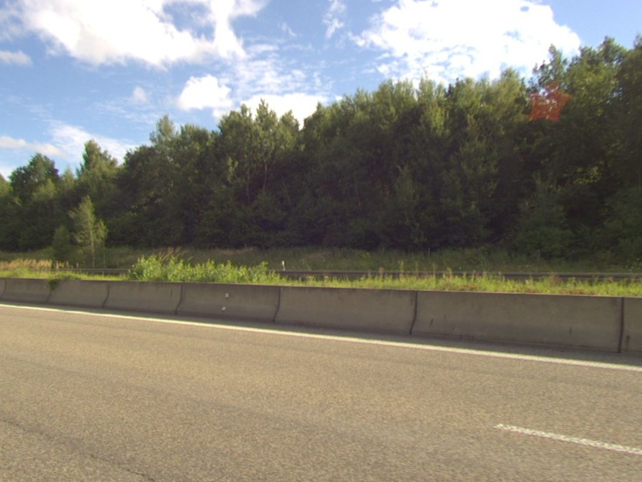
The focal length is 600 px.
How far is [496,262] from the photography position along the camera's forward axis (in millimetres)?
41338

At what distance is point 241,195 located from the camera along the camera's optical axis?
230 feet

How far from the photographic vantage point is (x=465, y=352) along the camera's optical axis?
9.32 m

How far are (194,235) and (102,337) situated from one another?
2146 inches

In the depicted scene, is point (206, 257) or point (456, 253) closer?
point (456, 253)

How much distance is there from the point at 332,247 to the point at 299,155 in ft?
65.2

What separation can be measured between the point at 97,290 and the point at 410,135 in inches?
1603

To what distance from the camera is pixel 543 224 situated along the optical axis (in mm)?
41723

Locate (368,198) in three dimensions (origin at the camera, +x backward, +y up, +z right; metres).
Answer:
(-58.66, 4.03, 4.56)

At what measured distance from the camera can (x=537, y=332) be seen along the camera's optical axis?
9875 mm

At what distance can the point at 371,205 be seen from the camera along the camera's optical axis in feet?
186

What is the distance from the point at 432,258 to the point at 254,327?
112ft

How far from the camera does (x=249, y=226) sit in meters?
59.5

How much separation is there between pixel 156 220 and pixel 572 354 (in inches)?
2844

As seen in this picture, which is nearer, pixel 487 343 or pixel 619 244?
pixel 487 343

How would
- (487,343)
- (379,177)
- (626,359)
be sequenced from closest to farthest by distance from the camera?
(626,359)
(487,343)
(379,177)

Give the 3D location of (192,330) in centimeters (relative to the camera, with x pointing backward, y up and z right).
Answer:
(-1260, -186, -274)

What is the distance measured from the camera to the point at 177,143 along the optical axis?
7522cm

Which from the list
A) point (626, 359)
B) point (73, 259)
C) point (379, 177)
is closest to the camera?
point (626, 359)

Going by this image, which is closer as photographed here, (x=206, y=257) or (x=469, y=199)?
(x=469, y=199)

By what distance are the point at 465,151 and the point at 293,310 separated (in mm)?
37420

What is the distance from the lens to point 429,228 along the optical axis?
1854 inches

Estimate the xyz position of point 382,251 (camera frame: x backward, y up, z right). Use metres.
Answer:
(-50.25, -0.87, 5.11)
